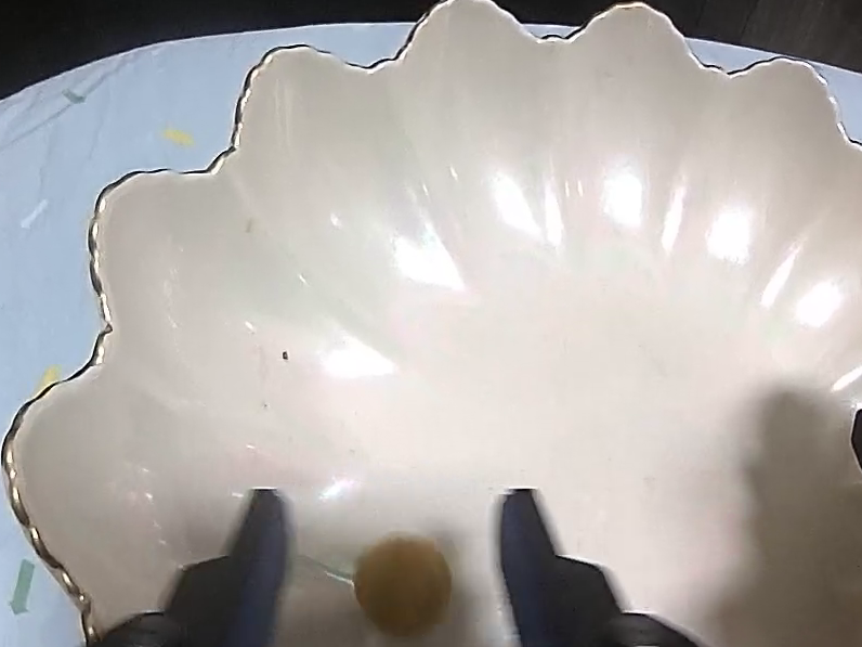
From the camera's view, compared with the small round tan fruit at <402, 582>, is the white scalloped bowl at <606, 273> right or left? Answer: Right
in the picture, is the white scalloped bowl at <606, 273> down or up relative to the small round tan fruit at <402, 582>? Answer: Up
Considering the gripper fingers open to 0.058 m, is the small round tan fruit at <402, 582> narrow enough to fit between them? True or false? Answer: True
